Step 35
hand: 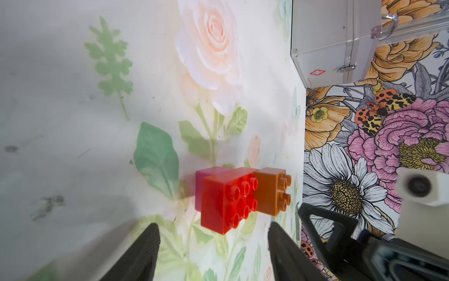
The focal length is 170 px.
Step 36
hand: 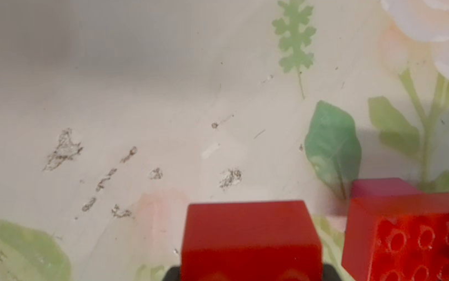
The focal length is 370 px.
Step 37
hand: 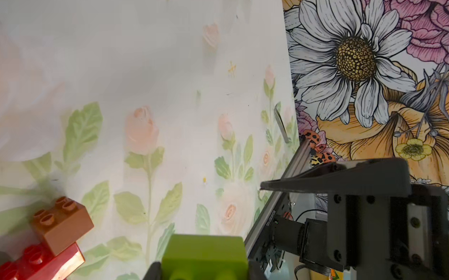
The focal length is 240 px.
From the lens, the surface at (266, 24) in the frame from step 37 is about 490 mm away.
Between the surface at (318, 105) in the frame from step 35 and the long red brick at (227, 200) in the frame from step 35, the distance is 711 mm.
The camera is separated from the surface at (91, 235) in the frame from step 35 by 78 mm.
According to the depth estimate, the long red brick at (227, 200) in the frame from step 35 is 109 mm from the camera.
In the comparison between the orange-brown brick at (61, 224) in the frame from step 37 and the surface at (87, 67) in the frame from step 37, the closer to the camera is the orange-brown brick at (61, 224) in the frame from step 37.
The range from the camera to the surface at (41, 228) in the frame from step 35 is 64 mm.
